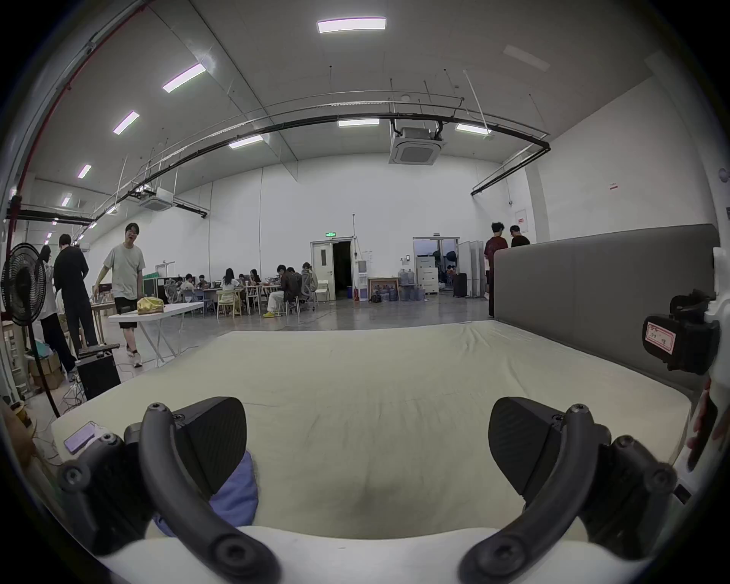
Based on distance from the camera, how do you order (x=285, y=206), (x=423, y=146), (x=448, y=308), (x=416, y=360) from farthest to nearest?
1. (x=285, y=206)
2. (x=448, y=308)
3. (x=423, y=146)
4. (x=416, y=360)

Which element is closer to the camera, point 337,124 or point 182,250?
point 337,124

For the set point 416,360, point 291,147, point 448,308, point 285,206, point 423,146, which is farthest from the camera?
point 285,206

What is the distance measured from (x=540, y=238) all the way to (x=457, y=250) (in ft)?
10.241

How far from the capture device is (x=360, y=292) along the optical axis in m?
7.085

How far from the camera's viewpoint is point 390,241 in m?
7.195

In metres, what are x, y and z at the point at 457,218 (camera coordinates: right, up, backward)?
(3.352, 2.715, -7.126)

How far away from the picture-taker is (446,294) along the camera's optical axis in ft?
25.099

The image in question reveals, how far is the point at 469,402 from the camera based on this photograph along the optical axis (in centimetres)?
51.7

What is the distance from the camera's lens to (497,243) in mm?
3093

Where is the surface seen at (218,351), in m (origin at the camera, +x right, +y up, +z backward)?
(-0.819, -0.327, -1.001)

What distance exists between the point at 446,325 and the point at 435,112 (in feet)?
18.846

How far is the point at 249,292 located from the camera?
5255 mm

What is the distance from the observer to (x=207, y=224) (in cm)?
701.4

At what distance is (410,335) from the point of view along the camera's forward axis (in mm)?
1252

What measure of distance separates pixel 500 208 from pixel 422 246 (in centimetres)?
368.3

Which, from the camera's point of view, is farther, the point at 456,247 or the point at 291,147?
the point at 456,247

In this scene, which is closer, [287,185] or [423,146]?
[423,146]

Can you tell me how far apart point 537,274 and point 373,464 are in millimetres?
1188

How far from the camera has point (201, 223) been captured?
275.79 inches

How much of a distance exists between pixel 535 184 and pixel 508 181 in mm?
1301

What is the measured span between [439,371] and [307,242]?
7.098 metres

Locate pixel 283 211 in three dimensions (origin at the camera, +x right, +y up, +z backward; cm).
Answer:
(-291.5, 288.5, -704.9)
